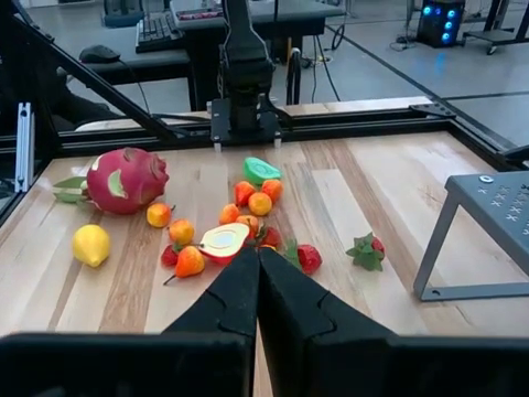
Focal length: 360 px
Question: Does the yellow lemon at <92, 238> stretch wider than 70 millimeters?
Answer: No.

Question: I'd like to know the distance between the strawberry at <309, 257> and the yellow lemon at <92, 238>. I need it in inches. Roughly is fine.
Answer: Around 10 inches, point to point.

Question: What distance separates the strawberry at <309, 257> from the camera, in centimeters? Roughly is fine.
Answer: About 38 centimeters from the camera.

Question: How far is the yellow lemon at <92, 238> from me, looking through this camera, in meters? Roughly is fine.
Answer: The depth is 0.41 meters.

